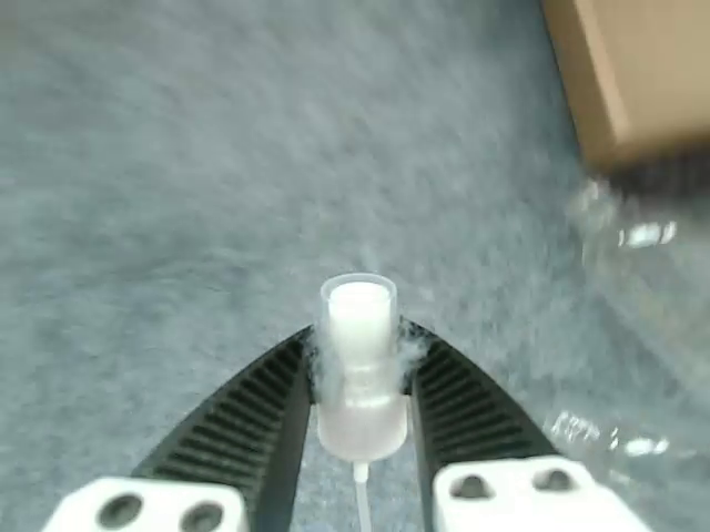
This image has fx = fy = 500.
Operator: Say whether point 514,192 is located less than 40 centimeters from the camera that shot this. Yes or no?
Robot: yes
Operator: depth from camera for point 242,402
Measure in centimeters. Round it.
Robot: 10 centimeters
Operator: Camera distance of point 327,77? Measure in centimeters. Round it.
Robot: 23 centimeters
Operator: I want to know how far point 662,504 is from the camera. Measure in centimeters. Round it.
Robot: 20 centimeters
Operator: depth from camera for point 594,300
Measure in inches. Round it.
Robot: 8 inches
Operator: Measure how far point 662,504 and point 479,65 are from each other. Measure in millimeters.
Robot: 199 millimeters
